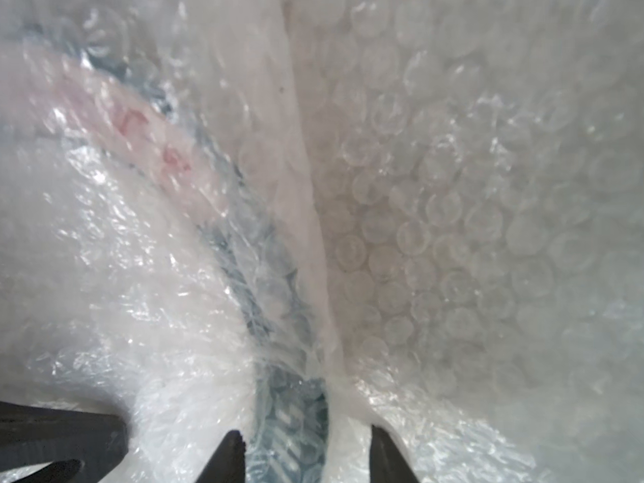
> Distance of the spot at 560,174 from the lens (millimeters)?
90
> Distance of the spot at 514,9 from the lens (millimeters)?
83
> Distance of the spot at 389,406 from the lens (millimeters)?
117
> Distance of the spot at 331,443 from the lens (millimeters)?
123
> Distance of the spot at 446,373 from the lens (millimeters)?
110
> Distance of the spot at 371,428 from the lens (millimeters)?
110
